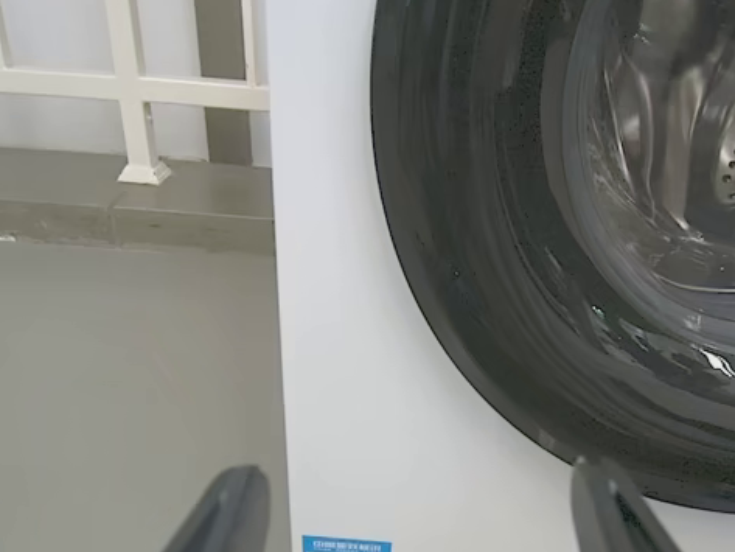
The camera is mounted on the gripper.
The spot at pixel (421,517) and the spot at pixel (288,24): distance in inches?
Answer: 12.7
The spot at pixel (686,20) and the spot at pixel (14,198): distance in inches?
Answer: 42.0
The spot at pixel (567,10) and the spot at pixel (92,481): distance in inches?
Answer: 24.8
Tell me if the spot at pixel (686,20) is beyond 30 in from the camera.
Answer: No
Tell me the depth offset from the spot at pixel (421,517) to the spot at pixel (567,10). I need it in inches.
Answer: -5.5
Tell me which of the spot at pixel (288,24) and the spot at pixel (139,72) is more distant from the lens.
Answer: spot at pixel (139,72)
